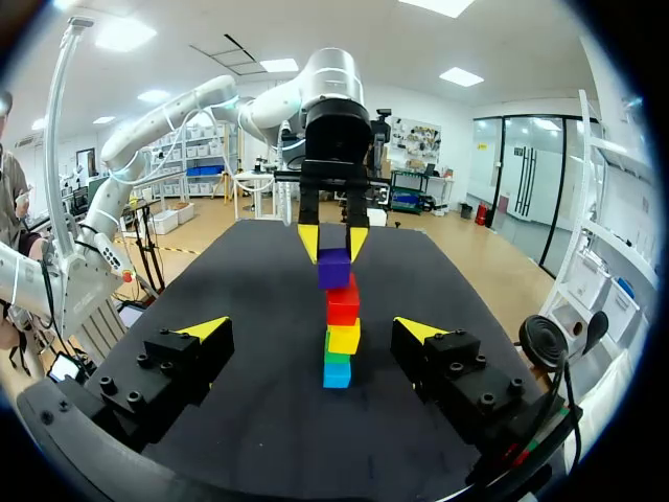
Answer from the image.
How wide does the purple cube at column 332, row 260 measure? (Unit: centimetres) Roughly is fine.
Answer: Looks like 3 cm.
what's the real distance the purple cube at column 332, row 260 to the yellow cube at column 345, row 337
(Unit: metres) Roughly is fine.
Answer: It's about 0.08 m.
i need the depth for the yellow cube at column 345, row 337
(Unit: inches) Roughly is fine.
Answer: It's about 8 in away.
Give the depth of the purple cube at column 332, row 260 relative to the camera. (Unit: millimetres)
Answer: About 210 mm from the camera.
